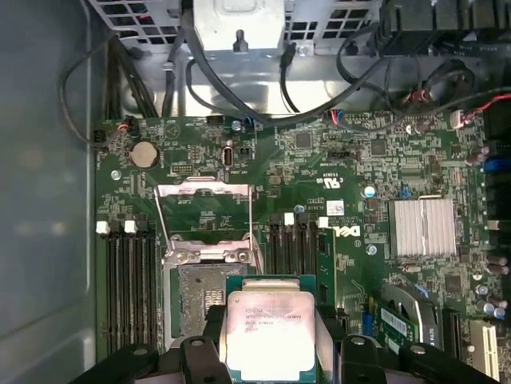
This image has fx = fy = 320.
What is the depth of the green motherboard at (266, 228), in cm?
24.5
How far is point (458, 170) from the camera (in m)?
0.243
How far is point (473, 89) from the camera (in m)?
0.243
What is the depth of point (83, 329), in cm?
22.6
